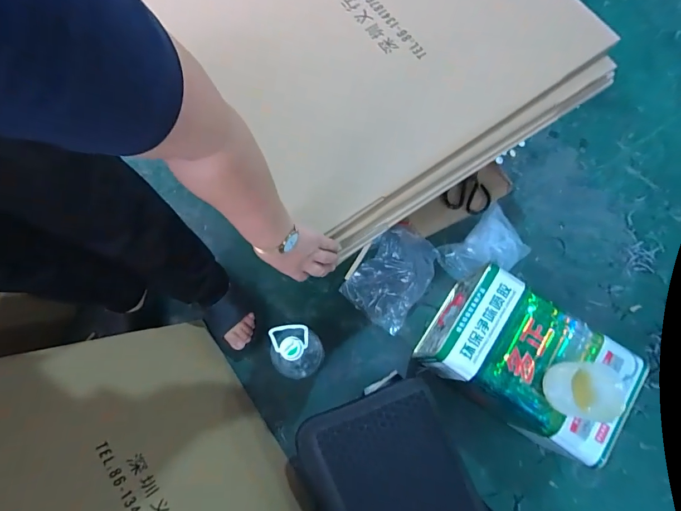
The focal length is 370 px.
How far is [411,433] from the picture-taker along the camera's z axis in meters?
0.700

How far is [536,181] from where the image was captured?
42.52 inches

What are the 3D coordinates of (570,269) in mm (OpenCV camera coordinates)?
(614, 38, 999)

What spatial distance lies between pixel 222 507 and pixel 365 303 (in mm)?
521

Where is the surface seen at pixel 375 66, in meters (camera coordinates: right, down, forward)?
(0.064, -0.340, 0.674)

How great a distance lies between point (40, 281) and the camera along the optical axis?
2.142 ft

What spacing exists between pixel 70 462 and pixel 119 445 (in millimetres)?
82

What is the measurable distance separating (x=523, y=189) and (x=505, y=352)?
0.560 metres

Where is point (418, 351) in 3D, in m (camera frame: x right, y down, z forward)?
(0.198, 0.242, 0.947)

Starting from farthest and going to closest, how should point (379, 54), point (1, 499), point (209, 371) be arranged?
point (209, 371) > point (379, 54) > point (1, 499)

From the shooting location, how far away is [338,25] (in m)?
0.691

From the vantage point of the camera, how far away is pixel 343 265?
100.7cm

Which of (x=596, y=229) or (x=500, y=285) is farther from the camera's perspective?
(x=596, y=229)

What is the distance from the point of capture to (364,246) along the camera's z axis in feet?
2.115

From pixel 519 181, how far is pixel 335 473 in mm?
900

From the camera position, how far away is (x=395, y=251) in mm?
964

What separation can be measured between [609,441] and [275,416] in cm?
68.7

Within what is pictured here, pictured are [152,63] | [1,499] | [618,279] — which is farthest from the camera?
[618,279]

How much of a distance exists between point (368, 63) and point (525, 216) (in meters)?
0.647

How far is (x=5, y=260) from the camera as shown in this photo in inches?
21.84

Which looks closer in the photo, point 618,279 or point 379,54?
point 379,54

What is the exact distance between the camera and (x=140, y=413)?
2.075 feet
